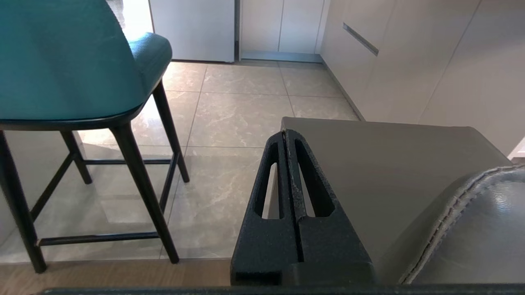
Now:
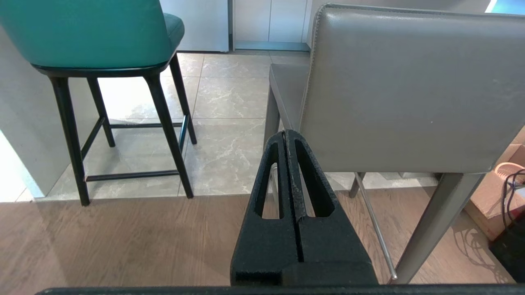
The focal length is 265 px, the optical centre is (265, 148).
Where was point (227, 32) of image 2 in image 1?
[233, 38]
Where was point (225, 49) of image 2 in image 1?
[230, 59]
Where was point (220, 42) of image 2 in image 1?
[225, 51]
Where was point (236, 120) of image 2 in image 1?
[238, 149]
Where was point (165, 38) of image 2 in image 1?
[134, 78]
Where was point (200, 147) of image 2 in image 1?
[193, 186]
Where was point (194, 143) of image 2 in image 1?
[186, 181]
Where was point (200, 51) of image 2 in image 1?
[202, 61]
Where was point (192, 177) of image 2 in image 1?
[179, 231]
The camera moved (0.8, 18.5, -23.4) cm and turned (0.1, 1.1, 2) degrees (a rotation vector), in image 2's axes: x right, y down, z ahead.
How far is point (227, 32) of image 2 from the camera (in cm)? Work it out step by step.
Match in image 1: (233, 38)
Lens distortion: small
With the camera's turn undone = (233, 38) rotated by (-0.1, -1.1, -2) degrees = (224, 40)
Parallax in y = 40 − 32 = 8 px, too small to triangulate
Depth by eye ≈ 238.4 cm
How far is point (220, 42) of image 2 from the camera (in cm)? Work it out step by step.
Match in image 1: (225, 51)
Lens distortion: small
With the camera's turn undone = (225, 51) rotated by (-0.1, -1.1, -2) degrees = (216, 53)
Parallax in y = 53 − 42 = 11 px
Pixels from centre = 53 − 148 = -95 px
Depth = (focal length × move down − pixels from centre × move ahead) ÷ parallax = (265 × 18.5 − (-95) × (-23.4)) ÷ 11 = (4902.5 − 2223) ÷ 11 = 2679.5 ÷ 11 = 243.6 cm
